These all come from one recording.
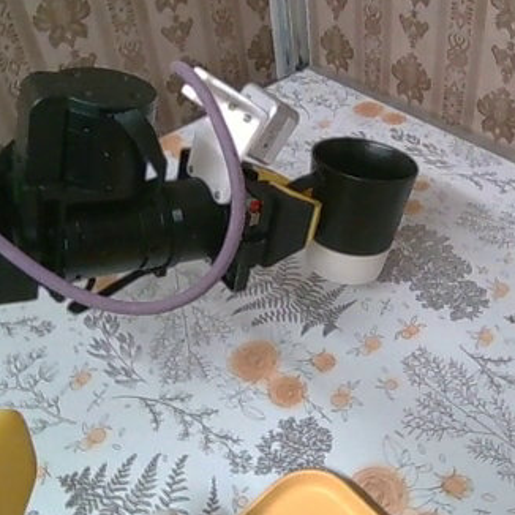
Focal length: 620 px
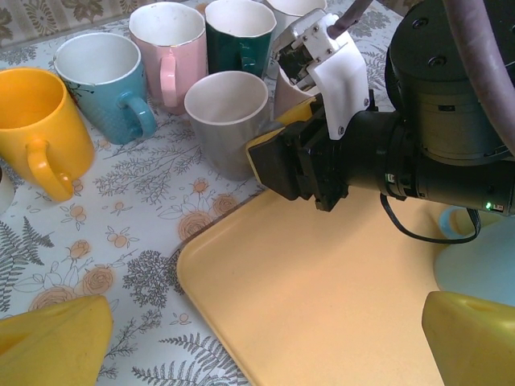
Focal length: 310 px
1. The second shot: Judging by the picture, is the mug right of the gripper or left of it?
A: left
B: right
A
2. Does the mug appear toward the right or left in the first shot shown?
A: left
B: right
B
